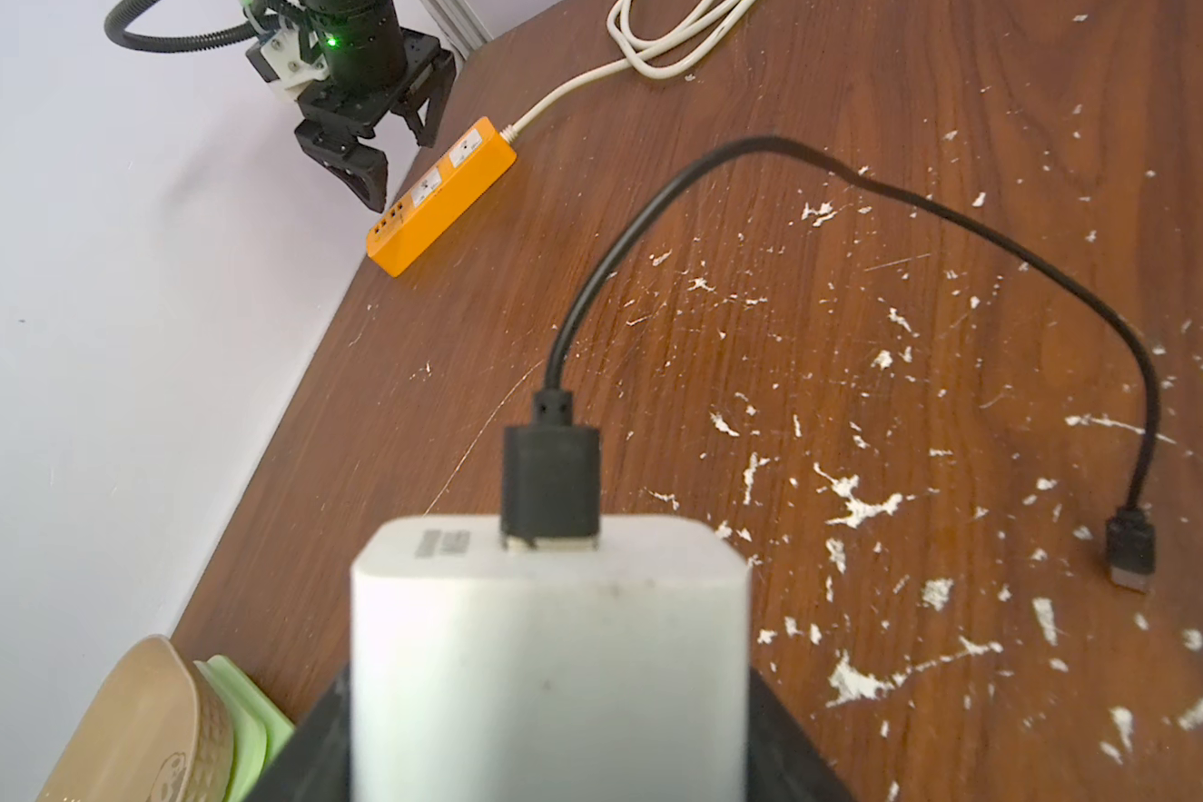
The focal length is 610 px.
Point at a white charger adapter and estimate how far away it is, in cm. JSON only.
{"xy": [548, 645], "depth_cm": 6.5}
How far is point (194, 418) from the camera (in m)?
0.545
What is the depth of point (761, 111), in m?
0.380
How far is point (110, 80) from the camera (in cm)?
50.6
